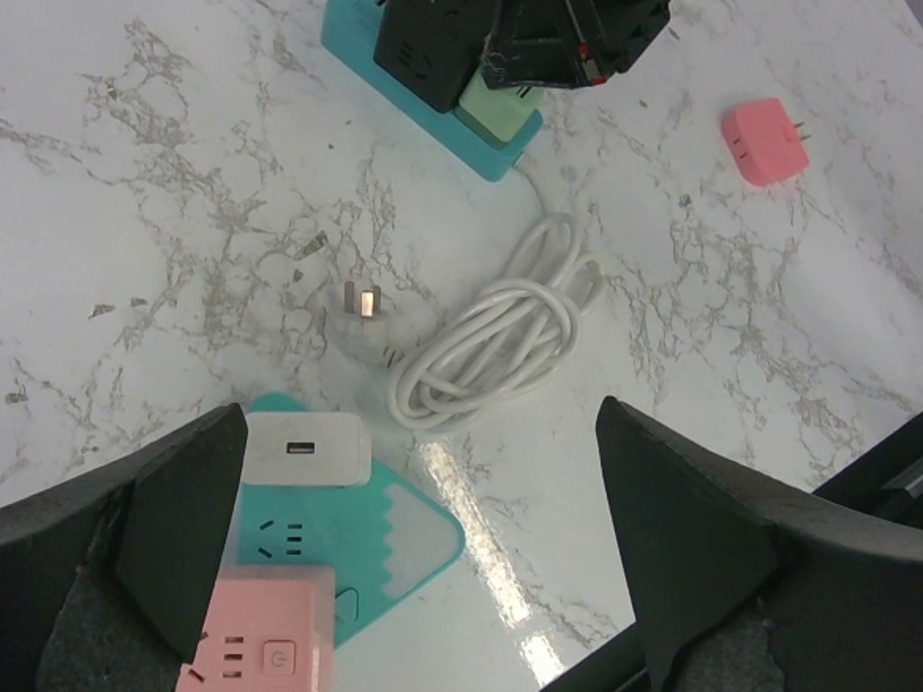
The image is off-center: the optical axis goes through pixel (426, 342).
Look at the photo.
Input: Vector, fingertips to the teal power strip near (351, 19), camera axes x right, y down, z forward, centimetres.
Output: (-4.7, -22.6, 24.6)
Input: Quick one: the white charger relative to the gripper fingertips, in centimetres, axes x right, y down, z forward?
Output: (-5.5, 2.8, 11.9)
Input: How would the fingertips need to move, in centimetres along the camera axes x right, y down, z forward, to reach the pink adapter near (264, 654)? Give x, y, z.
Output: (-6.2, 10.5, 9.4)
